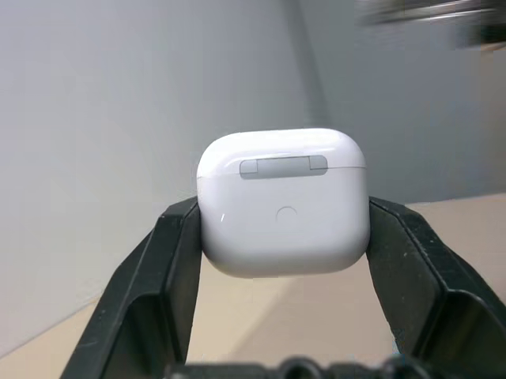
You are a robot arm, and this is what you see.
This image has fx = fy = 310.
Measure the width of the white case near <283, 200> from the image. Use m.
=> ~0.047 meters
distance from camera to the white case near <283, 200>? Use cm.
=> ~8.6 centimeters
